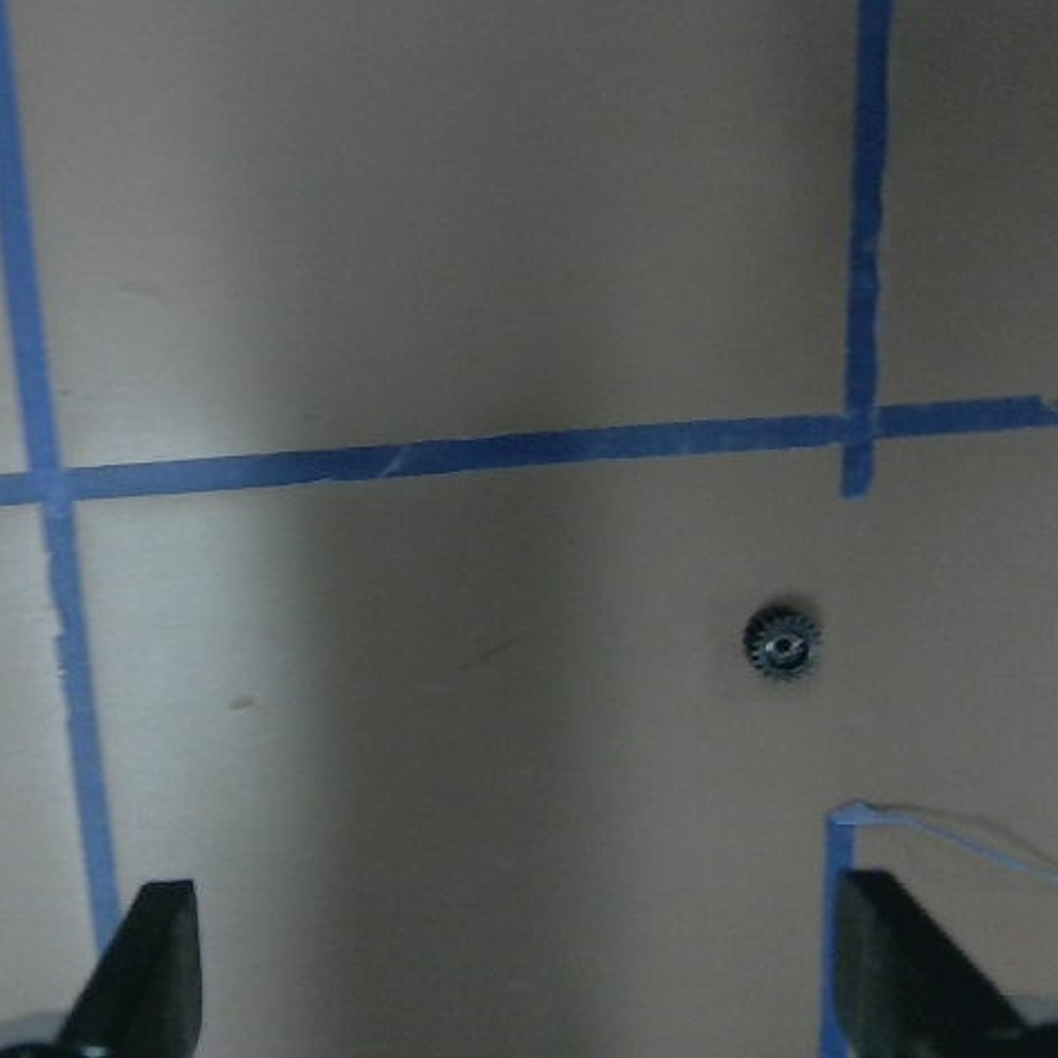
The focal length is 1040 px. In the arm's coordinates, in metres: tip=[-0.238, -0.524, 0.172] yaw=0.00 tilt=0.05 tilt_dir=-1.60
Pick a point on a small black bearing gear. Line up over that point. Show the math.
Small black bearing gear: at (785, 636)
Spot straight below the gripper: (472, 622)
Gap right in the image ≈ 0.097 m
Gap up in the image ≈ -0.005 m
Image right, in the arm's axes = (cos(yaw), sin(yaw)) = (cos(0.00), sin(0.00)) = (1.000, 0.000)
Image up, in the arm's axes = (-sin(yaw), cos(yaw)) = (0.000, 1.000)
Move = gap right × image right + gap up × image up = 0.097 × (1.000, 0.000) + (-0.005) × (0.000, 1.000) = (0.097, -0.005) m
Goal = tip + move = (-0.238, -0.524) + (0.097, -0.005) = (-0.141, -0.529) m
Distance to move = √(0.097² + (-0.005)²) = 0.097 m
Lined up before the move (within 0.02 m)? 0.097 ≥ 0.02, so no
